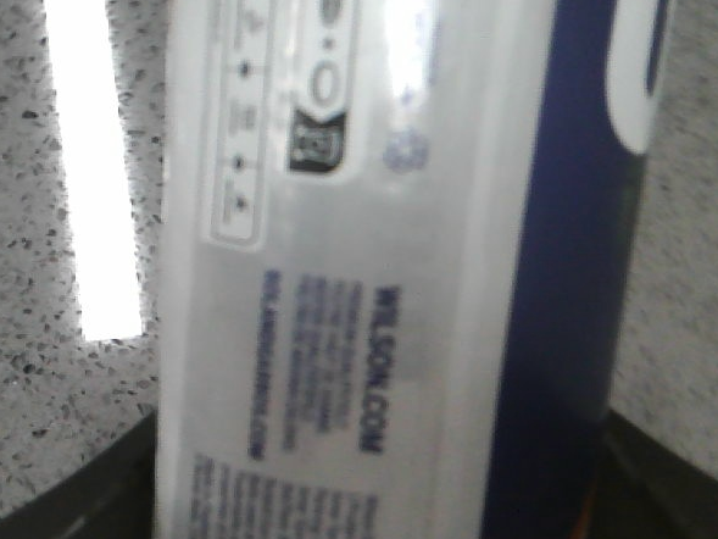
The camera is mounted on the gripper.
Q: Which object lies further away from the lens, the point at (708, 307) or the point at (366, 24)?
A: point at (708, 307)
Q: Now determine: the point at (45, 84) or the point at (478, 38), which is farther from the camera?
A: point at (45, 84)
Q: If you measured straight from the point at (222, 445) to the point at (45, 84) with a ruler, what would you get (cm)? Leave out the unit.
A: 13.5
